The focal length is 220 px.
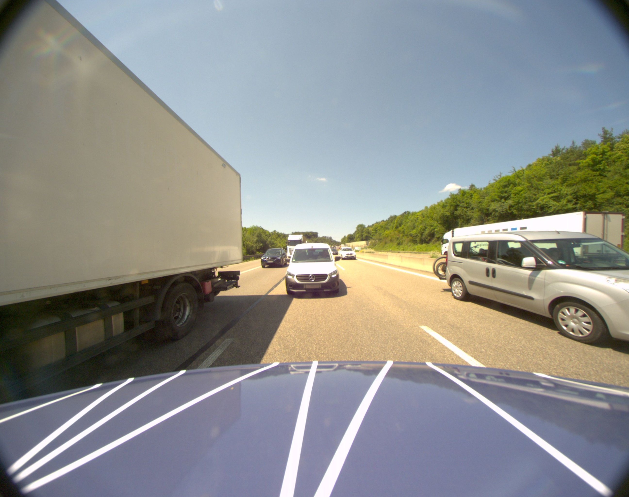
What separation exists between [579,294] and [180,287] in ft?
22.1

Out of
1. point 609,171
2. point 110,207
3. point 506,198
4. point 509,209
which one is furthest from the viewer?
point 506,198

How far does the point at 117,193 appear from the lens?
2705mm

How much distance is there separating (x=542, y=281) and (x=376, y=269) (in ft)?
42.7

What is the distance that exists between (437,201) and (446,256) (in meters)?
85.1

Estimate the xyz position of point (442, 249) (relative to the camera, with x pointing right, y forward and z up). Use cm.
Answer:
(395, 688, 6)

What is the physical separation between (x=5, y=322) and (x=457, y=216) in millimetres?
70535

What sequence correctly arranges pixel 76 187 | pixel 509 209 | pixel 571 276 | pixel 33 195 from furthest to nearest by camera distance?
pixel 509 209, pixel 571 276, pixel 76 187, pixel 33 195

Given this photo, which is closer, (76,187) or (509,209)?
(76,187)

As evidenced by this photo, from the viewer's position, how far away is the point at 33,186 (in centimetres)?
192

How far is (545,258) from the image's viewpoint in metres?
5.18

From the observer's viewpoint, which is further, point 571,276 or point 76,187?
point 571,276

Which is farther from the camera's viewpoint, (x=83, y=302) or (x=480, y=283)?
(x=480, y=283)

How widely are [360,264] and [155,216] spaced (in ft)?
62.8

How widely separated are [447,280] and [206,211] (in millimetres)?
6919

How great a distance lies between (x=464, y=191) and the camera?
5680cm

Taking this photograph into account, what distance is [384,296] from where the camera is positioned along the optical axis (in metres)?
7.50

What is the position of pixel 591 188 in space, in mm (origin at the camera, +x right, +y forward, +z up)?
(35445, 28333, 7939)

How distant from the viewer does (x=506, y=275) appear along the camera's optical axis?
14.6 ft

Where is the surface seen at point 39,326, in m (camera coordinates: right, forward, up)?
(-2.81, 2.25, -0.76)

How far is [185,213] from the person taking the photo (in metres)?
4.04

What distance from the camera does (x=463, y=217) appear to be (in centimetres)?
5366

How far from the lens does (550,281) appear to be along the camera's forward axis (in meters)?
3.75
